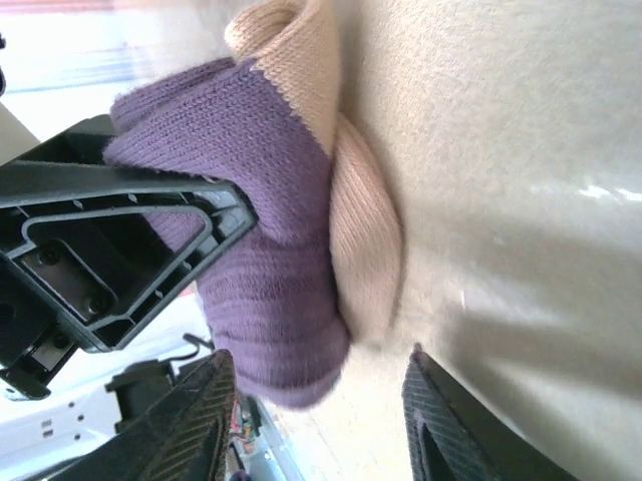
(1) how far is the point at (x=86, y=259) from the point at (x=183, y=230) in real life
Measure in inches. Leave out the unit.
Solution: 1.4
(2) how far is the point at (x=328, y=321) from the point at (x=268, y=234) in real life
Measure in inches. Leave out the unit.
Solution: 1.2
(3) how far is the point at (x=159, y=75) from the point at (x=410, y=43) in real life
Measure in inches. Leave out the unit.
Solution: 14.5
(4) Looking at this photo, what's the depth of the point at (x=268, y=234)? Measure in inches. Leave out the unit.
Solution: 4.1
